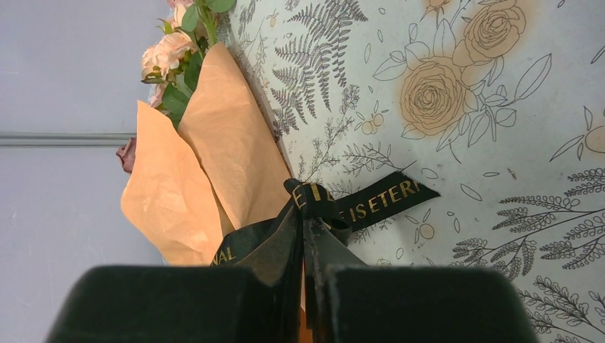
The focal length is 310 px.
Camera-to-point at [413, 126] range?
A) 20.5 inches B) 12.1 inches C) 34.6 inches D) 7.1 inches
D)

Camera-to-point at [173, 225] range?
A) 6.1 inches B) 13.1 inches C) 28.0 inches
B)

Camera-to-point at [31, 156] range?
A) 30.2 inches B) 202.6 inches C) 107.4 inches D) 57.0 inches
A)

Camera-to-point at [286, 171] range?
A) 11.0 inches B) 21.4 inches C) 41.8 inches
A)

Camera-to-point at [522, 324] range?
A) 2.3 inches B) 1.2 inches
B)

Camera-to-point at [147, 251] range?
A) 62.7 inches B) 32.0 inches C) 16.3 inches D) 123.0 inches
B)

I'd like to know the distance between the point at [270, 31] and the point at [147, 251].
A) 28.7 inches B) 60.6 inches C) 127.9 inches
A)

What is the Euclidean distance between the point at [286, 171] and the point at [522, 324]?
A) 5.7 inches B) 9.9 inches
B)

